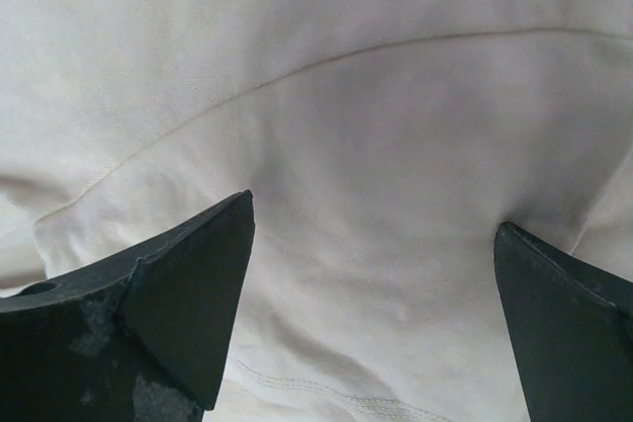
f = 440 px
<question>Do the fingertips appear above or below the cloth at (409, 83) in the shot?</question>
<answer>Below.</answer>
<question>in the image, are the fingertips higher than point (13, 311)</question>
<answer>Yes.</answer>
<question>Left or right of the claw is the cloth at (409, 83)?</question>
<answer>Right.</answer>
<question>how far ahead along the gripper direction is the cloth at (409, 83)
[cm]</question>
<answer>2.6 centimeters.</answer>
